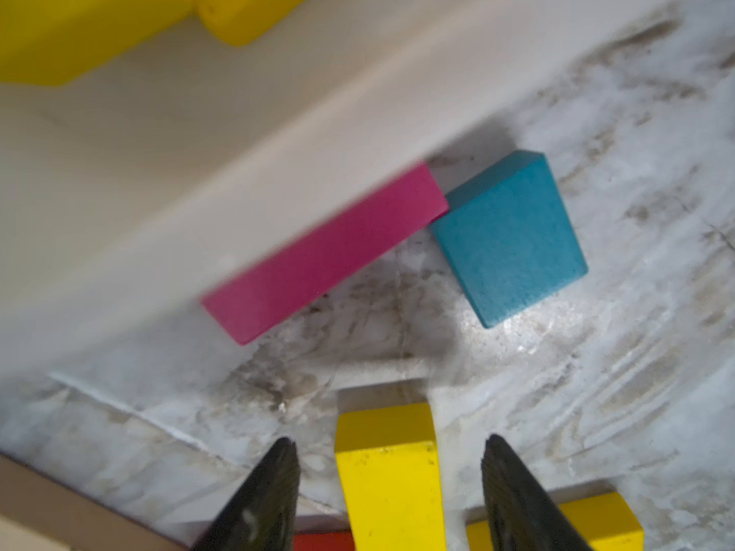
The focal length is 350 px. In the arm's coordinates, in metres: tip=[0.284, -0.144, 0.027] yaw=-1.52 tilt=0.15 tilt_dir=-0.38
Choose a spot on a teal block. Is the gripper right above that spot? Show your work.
Teal block: at (505, 235)
Spot straight below the gripper: (391, 448)
Offset right in the picture ≈ 0.025 m
Offset up in the picture ≈ 0.058 m
Picture right, in the arm's axes = (cos(yaw), sin(yaw)) = (cos(-1.52), sin(-1.52)) = (0.051, -0.999)
Picture up, in the arm's axes = (-sin(yaw), cos(yaw)) = (0.999, 0.051)
Move = offset right × picture right + offset up × picture up = 0.025 × (0.051, -0.999) + 0.058 × (0.999, 0.051) = (0.059, -0.022) m
Target = tip + move = (0.284, -0.144) + (0.059, -0.022) = (0.343, -0.166) m
Length of the move = √(0.059² + (-0.022)²) = 0.063 m
Lined up (within 0.02 m)? 0.063 ≥ 0.02, so no
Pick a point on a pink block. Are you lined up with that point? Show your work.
Pink block: at (289, 278)
Spot straight below the gripper: (391, 448)
Offset right in the picture ≈ -0.024 m
Offset up in the picture ≈ 0.049 m
Picture right, in the arm's axes = (cos(yaw), sin(yaw)) = (cos(-1.52), sin(-1.52)) = (0.051, -0.999)
Picture up, in the arm's axes = (-sin(yaw), cos(yaw)) = (0.999, 0.051)
Move = offset right × picture right + offset up × picture up = -0.024 × (0.051, -0.999) + 0.049 × (0.999, 0.051) = (0.048, 0.026) m
Target = tip + move = (0.284, -0.144) + (0.048, 0.026) = (0.332, -0.118) m
Length of the move = √(0.048² + 0.026²) = 0.055 m
Lined up (within 0.02 m)? 0.055 ≥ 0.02, so no
